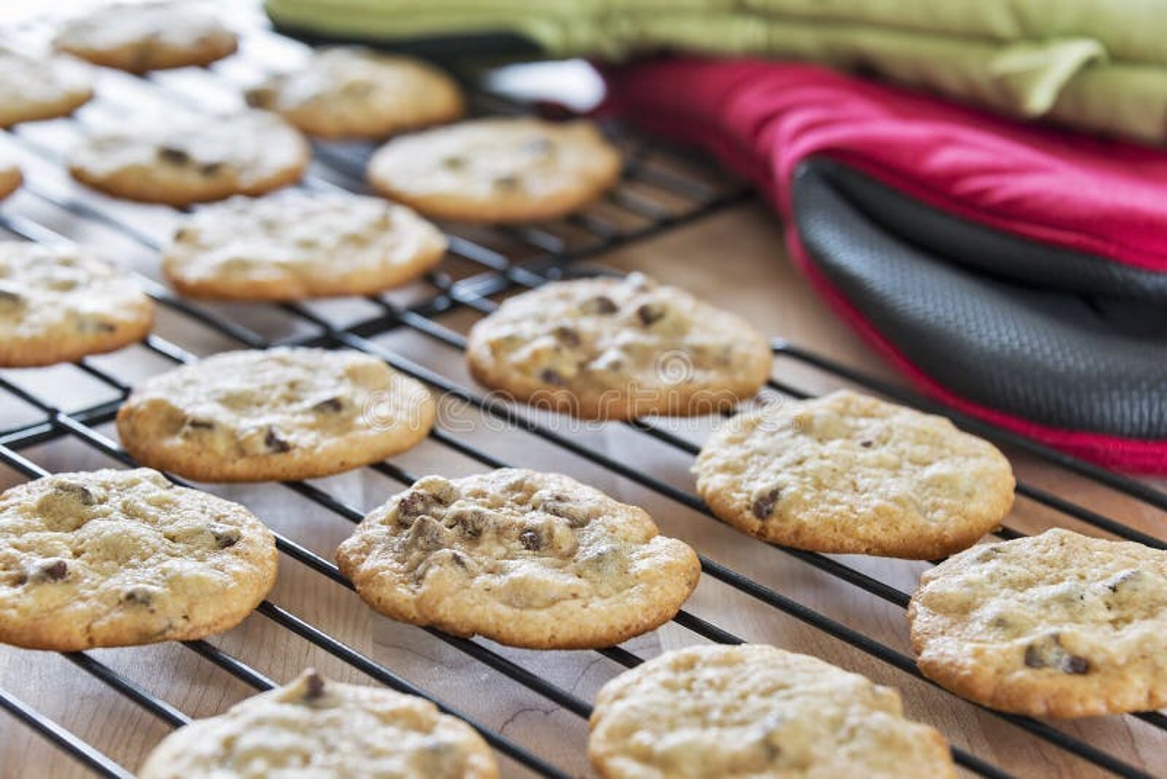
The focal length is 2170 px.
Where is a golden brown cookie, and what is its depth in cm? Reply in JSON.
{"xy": [518, 562], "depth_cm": 41.3}
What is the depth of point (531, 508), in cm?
43.0
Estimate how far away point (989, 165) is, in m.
0.519
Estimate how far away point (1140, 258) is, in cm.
48.6
